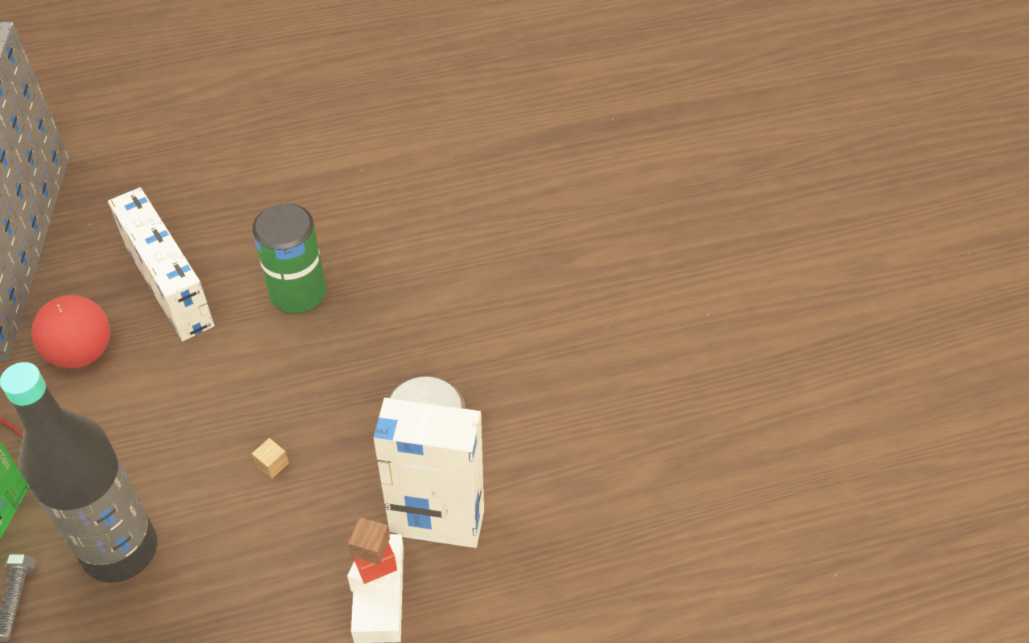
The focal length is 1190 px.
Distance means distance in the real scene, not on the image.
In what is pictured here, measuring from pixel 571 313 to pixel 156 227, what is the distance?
0.477 metres

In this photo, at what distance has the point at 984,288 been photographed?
138.8 centimetres

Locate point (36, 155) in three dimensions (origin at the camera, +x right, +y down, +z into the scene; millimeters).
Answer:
(-565, -196, 1401)

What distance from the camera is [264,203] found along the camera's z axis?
1462 mm

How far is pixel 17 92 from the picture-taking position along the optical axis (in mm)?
1346

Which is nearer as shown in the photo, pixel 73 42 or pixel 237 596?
pixel 237 596

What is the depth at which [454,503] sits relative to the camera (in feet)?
3.661

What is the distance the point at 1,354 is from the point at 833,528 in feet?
2.995

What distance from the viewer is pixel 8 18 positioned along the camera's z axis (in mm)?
1670

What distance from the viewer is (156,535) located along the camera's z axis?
118.8 centimetres

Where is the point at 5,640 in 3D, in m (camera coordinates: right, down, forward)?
(-0.480, 0.301, 1.117)

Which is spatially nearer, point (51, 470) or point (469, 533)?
point (51, 470)

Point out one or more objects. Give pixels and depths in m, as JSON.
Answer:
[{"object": "block", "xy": [270, 458], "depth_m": 1.217}, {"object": "box", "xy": [431, 471], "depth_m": 1.074}]

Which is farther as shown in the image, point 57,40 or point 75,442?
point 57,40

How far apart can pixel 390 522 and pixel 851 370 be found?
0.538m

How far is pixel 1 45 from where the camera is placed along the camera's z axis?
1311mm

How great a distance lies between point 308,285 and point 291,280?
2.4cm

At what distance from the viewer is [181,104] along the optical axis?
156.8 centimetres
